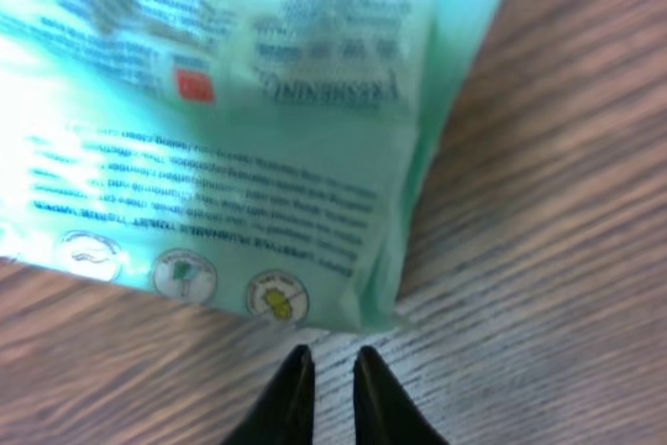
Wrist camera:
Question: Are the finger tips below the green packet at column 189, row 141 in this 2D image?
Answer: Yes

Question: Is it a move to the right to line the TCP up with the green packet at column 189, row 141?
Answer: No

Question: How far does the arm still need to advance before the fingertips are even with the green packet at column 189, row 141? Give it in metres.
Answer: 0.01

